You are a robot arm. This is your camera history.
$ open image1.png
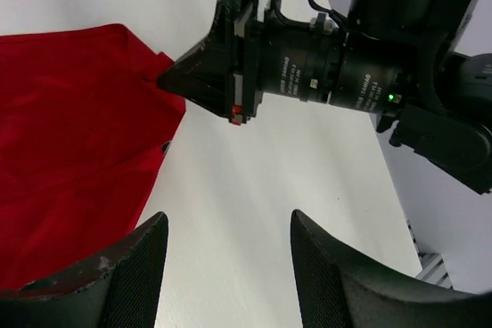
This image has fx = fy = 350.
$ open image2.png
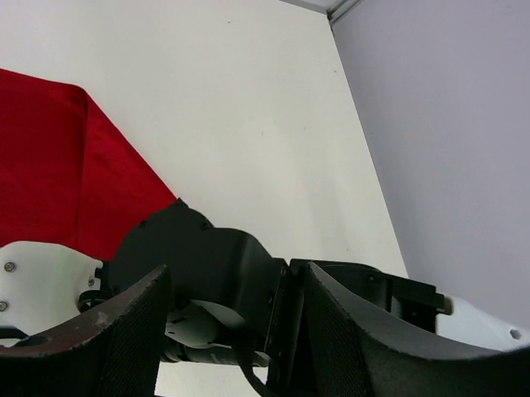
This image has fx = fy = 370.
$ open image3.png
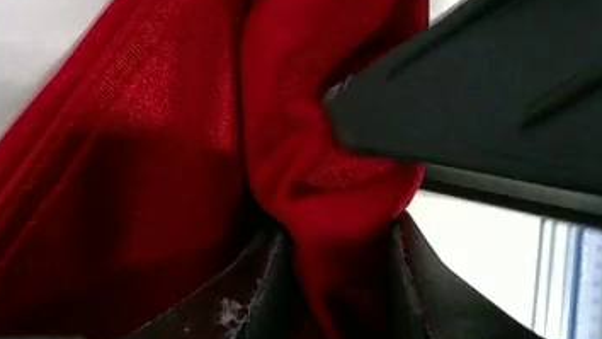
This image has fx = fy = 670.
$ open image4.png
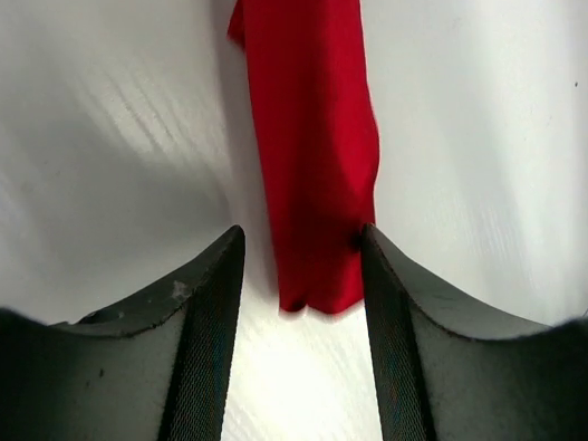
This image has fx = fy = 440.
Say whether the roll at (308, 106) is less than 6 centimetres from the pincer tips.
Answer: Yes
